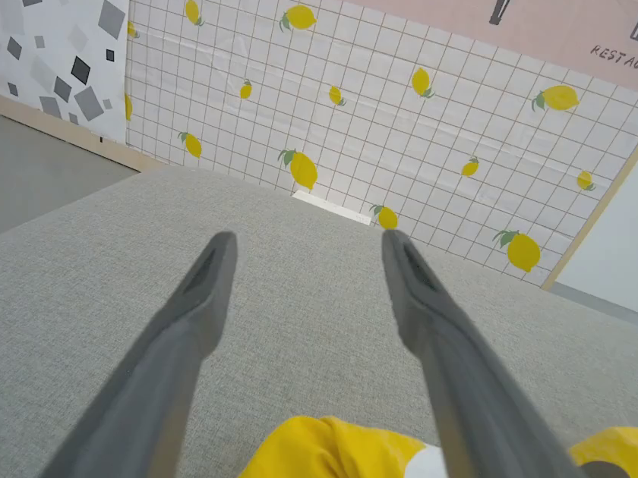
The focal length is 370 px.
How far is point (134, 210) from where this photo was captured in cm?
36.9

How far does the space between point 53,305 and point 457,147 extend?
0.841 metres

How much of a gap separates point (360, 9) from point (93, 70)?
2.568ft

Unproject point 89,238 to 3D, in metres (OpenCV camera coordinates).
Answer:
(-0.205, 0.000, 0.316)

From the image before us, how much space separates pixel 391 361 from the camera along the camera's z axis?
280 mm

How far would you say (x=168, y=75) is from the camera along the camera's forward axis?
0.953 meters

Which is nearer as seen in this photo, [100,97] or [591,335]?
[591,335]

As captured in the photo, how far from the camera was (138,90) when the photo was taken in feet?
3.269

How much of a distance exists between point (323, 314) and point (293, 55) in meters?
0.748

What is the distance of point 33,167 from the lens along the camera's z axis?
1.002 meters

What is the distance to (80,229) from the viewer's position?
32.5 centimetres

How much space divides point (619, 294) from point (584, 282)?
0.102 metres

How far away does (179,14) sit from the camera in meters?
0.871

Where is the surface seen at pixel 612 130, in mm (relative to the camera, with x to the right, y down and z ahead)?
(610, -226, 774)

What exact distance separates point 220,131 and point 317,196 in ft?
1.064

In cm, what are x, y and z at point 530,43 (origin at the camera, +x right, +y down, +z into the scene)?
(42.9, -39.8, 74.0)

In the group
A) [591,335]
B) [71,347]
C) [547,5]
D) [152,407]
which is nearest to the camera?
[152,407]

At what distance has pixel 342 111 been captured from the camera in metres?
0.890

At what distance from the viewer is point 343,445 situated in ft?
0.547

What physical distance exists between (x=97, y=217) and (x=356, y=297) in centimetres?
26.2

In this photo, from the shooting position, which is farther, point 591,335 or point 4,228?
point 4,228

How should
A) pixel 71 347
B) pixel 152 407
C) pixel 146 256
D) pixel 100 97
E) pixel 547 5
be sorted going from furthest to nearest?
pixel 100 97 > pixel 547 5 > pixel 146 256 > pixel 71 347 > pixel 152 407

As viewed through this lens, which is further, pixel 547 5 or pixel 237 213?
pixel 547 5
